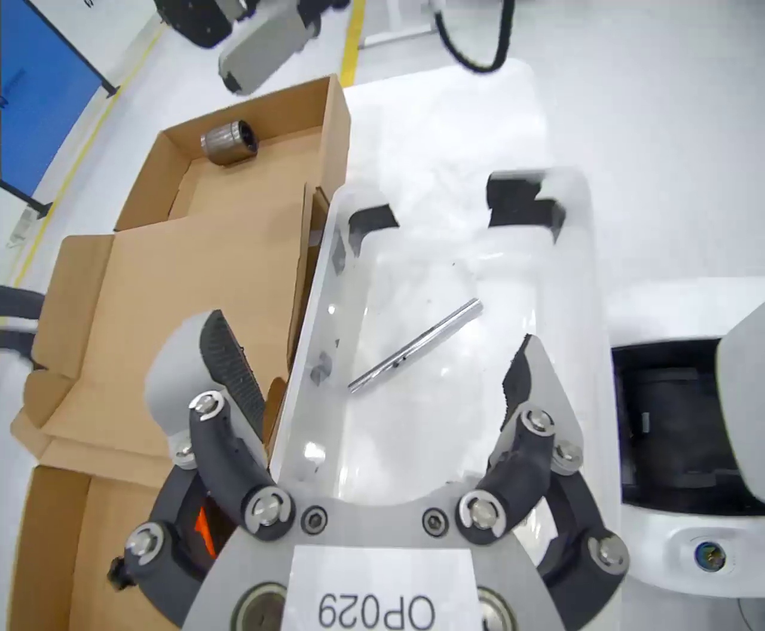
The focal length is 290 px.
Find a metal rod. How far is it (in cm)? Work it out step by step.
Location: (418, 346)
Endpoints: (352, 393), (481, 303)
Apparent size = √((481 - 352)² + (393 - 303)²) = 157 px
Physical size ≈ 15.5 cm
Depth = focal length · physical size / apparent size = 290 · 15.5 / 157 = 28.6 cm
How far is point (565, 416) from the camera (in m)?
0.085
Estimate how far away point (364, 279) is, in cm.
31.9
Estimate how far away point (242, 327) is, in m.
0.285
